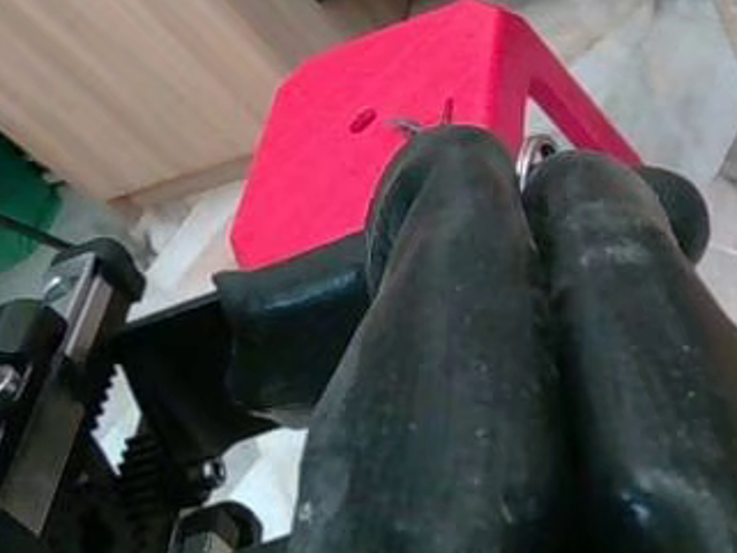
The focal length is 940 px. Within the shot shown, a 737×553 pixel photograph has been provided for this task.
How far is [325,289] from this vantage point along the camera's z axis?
0.146 metres

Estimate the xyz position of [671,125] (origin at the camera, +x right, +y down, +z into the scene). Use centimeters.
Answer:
(41.7, -20.8, 123.4)

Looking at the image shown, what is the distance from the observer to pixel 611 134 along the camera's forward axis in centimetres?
86.9

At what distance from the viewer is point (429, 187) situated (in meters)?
0.086

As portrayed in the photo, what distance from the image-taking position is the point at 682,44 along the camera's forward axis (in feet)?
4.283

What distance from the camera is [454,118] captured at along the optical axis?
2.343 feet

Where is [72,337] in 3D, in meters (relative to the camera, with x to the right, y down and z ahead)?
(-0.041, 0.008, 0.140)

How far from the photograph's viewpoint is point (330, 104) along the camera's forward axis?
0.835 m

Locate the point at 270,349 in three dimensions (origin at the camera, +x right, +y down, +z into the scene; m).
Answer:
(-0.015, 0.011, 0.149)

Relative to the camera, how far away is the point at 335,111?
2.709 feet

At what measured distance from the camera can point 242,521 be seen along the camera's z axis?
0.536 ft

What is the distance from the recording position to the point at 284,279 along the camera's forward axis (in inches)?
5.82
